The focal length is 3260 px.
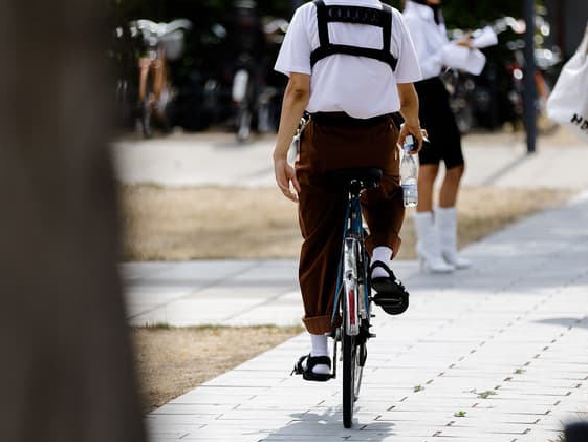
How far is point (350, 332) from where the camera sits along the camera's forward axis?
40.9ft

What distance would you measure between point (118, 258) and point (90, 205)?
136mm

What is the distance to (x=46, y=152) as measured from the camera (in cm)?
552

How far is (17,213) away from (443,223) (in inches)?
628

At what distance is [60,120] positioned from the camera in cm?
553

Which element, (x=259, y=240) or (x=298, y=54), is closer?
(x=298, y=54)

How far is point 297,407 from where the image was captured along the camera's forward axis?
44.6ft

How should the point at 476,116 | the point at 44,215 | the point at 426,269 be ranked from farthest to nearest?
the point at 476,116 → the point at 426,269 → the point at 44,215

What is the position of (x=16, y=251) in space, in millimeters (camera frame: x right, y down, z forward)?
(-464, 51, 5453)

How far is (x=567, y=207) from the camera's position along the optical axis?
28671mm

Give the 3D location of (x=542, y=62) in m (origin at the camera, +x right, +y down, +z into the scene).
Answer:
(3.91, -2.49, 51.24)

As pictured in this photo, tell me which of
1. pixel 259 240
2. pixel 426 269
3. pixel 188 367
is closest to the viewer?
pixel 188 367

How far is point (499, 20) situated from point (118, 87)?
43.2 m

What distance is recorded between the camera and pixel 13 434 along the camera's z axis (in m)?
5.45

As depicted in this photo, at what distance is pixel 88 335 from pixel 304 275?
759 centimetres

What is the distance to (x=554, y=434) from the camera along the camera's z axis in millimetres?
12141

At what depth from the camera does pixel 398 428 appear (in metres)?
12.6

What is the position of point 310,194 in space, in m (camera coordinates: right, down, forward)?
(0.07, -0.11, 13.10)

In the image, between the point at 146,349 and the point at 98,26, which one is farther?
the point at 146,349

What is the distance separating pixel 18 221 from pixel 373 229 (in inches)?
316

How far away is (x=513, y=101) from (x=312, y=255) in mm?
31924

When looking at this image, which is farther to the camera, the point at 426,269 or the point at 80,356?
the point at 426,269

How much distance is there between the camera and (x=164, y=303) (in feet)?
65.8
